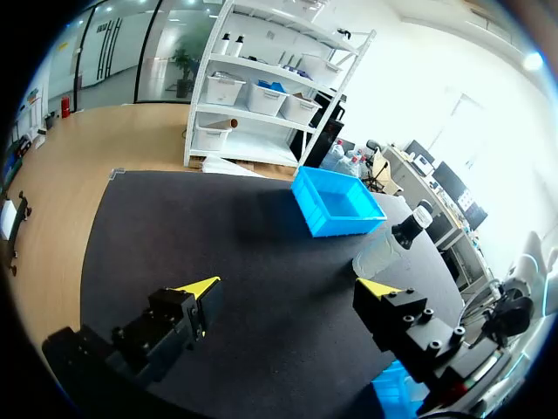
> Okay, how far behind the surface at <288, 340> does the surface at <155, 107> sit, in meters? A rough figure will do. Format: JSON
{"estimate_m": 1.6}
> Tell me how far into the scene the surface at <408, 200> sits, measured from the camera. Measure in meters. A rough figure will do. Format: JSON
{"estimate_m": 2.2}
> What is the distance between the camera and the surface at <142, 144>, in meters? A rough figure will do. Format: JSON
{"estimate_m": 1.3}
